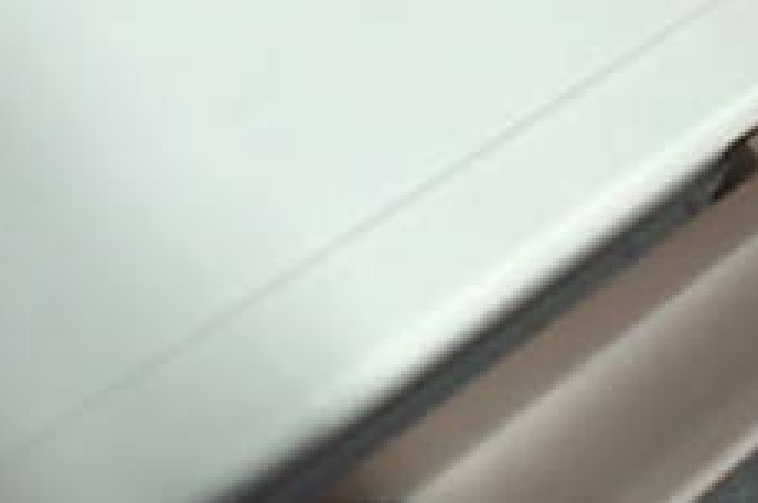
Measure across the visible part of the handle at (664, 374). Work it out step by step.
Real span: about 2.2 cm
Endpoints: (595, 293), (738, 462)
Span in pixels = sqrt((738 - 595)^2 + (462 - 293)^2) = 221 px
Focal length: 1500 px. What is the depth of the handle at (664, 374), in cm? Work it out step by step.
Depth = focal length * real span / span in pixels = 1500 * 2.2 / 221 = 14.9 cm
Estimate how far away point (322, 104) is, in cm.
14.4
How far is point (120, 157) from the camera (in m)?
0.137
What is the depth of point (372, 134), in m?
0.144
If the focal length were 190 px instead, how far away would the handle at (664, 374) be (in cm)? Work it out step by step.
Depth = focal length * real span / span in pixels = 190 * 2.2 / 221 = 1.9 cm
